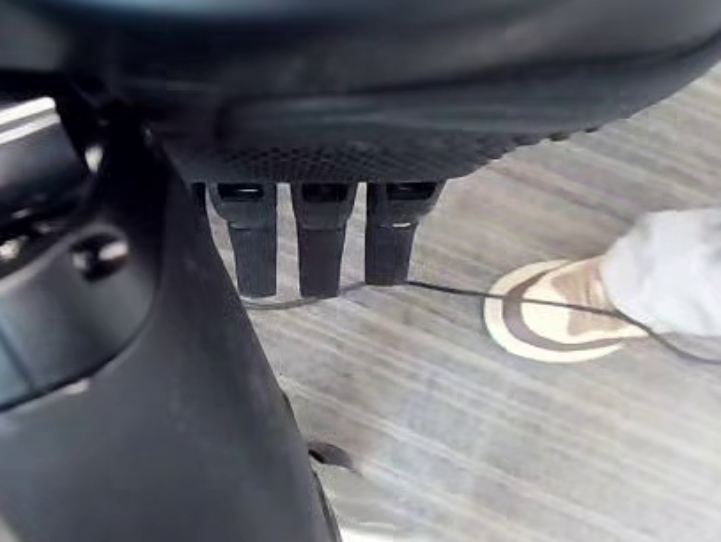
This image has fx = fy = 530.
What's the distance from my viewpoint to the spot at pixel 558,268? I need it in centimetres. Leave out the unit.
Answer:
62.4
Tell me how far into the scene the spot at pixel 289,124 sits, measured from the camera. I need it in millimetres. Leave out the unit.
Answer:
66
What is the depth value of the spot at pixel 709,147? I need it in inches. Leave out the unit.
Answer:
26.1
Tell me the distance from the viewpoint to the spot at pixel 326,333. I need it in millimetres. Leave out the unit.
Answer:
587
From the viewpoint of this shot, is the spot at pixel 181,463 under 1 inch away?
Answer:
Nope.
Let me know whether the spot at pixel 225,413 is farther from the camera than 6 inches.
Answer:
Nope.
